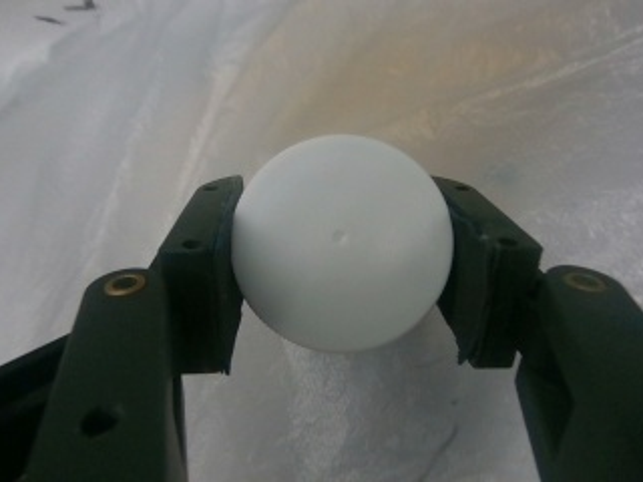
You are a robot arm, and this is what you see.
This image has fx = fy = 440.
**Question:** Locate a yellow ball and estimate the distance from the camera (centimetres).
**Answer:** I can't see the yellow ball here.

